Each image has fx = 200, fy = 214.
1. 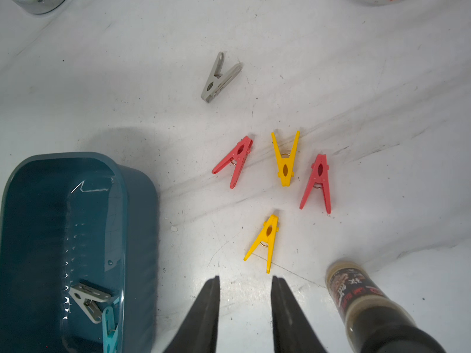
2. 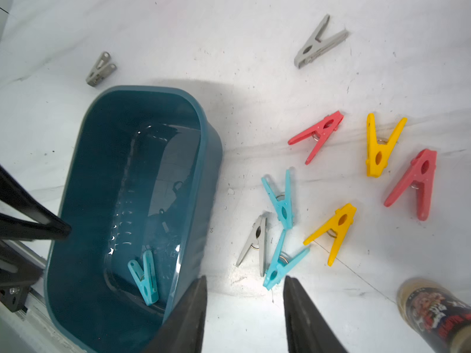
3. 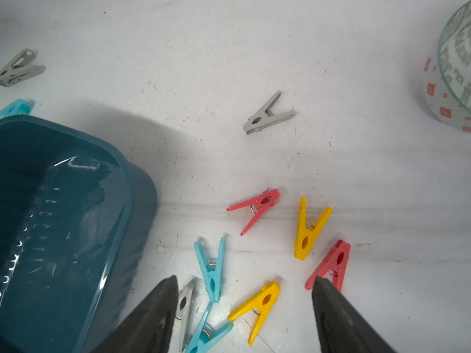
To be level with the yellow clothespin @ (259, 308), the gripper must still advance 51 mm.
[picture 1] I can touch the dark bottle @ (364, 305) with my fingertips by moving 74 mm to the right, 36 mm down and 16 mm forward.
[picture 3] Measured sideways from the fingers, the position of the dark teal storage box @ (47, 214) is 226 mm to the left.
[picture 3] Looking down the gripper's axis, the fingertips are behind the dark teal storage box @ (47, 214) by 117 mm.
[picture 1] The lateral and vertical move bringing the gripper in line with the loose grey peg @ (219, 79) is 35 mm to the left and 79 mm up.
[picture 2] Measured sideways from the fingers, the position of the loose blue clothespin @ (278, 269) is 31 mm to the right.
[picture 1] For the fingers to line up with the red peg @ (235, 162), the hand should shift 14 mm to the left.
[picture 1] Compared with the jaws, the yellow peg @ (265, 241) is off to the right.
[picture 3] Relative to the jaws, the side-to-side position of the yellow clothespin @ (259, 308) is 11 mm to the right.
